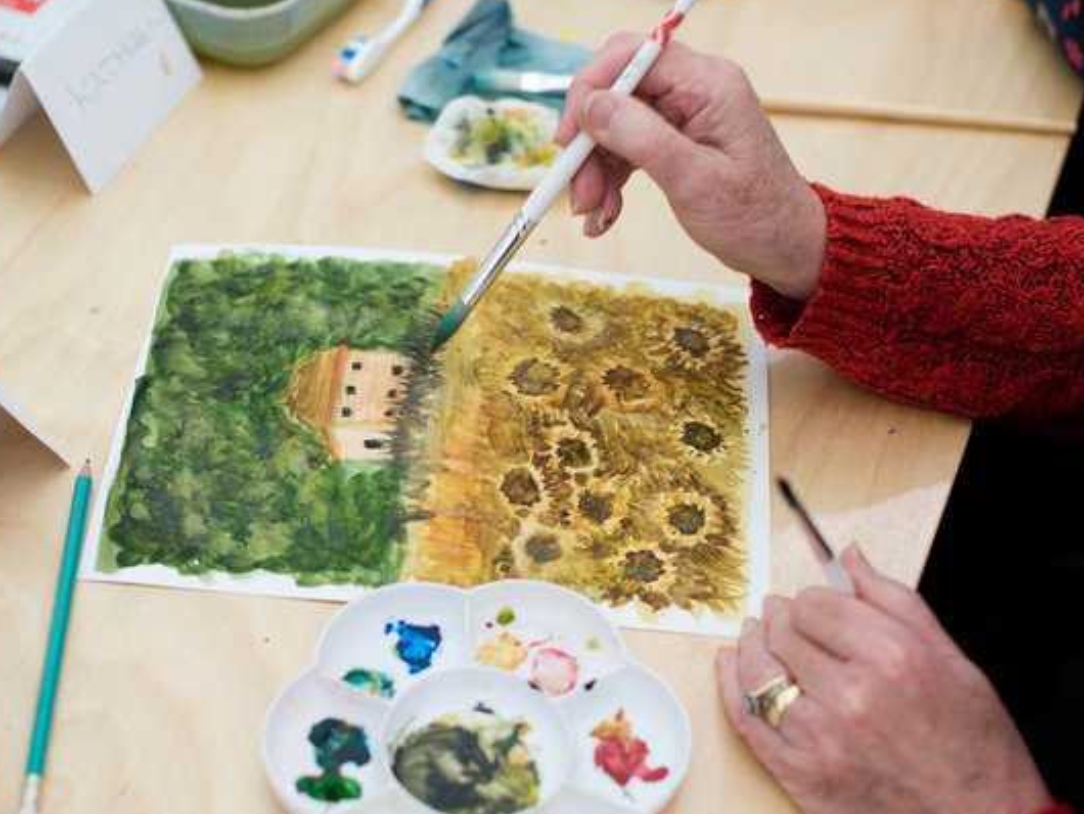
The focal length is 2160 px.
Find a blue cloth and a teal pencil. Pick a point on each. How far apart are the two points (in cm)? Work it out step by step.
Blue cloth: at (483, 56), depth ~ 118.5 cm
Teal pencil: at (56, 649), depth ~ 89.6 cm
Offset across the image ~ 34.7 cm
Depth offset = 118.5 - 89.6 = 28.9 cm
Straight-line distance = sqrt(offset across the image**2 + depth offset**2) = sqrt(34.7**2 + 28.9**2) = 45.2 cm
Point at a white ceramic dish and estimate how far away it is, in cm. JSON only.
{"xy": [493, 142], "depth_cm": 113.6}
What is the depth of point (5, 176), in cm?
110.7
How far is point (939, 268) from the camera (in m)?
1.003
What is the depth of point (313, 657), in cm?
90.6
